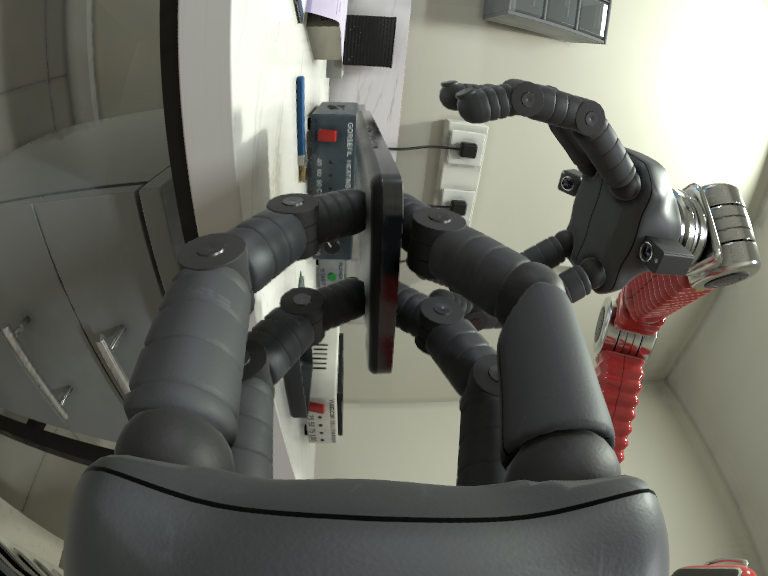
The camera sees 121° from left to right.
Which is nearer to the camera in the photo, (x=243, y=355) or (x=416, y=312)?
(x=243, y=355)

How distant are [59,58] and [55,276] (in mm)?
828

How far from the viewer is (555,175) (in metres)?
0.90

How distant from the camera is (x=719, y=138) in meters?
0.80

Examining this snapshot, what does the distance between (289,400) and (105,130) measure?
1.942 ft

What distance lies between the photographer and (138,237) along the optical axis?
0.829 ft

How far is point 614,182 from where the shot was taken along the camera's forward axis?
0.16 metres

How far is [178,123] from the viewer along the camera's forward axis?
182 mm

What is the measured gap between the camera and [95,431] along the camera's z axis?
1.425 ft

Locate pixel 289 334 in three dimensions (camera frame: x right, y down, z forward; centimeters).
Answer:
(-3.0, 1.5, 11.4)

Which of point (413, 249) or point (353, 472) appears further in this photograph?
point (353, 472)

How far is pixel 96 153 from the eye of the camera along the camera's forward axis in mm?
339

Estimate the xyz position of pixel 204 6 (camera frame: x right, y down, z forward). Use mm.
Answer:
(-80, -125, 113)

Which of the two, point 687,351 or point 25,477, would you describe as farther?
point 687,351

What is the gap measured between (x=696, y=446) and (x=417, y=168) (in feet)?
6.04

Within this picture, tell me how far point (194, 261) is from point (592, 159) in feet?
0.58

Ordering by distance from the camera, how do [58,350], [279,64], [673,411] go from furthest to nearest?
[673,411]
[58,350]
[279,64]

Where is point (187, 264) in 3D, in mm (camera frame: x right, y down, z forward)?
(-44, -5, 73)

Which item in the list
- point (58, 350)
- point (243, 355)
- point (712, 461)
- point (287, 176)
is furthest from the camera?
point (712, 461)

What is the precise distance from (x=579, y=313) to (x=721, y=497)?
4.031 feet

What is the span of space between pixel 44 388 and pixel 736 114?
6.187ft

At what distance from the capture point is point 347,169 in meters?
0.43

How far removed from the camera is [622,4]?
0.60 m
